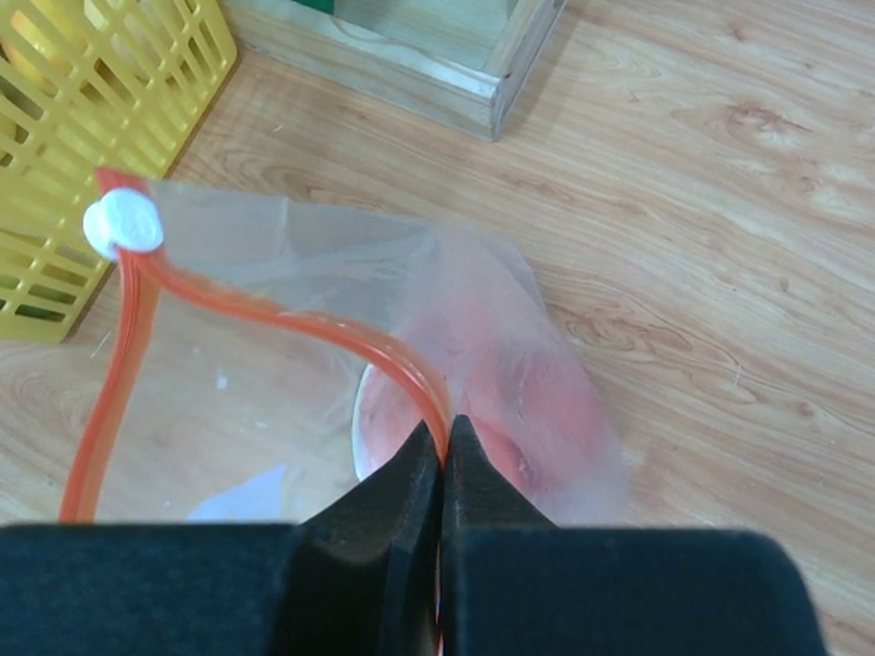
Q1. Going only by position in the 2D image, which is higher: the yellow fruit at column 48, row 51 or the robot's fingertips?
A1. The yellow fruit at column 48, row 51 is higher in the 2D image.

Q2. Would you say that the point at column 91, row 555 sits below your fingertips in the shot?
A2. Yes.

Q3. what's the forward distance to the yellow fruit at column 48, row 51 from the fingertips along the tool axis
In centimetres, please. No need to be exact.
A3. Approx. 23 centimetres.

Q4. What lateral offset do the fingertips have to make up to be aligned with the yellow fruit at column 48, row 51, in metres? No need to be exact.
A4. Estimate: 0.22 metres left.

